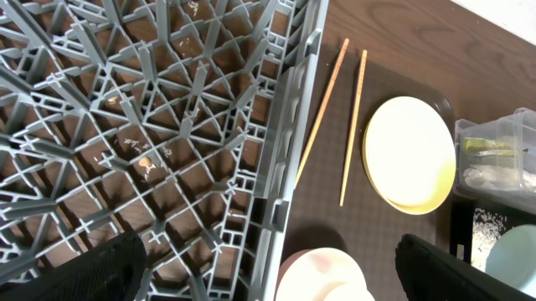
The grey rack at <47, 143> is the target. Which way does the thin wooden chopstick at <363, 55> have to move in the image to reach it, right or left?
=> left
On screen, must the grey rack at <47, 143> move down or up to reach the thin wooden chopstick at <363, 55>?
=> up
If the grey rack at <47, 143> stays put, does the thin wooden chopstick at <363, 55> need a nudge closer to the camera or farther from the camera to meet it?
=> closer
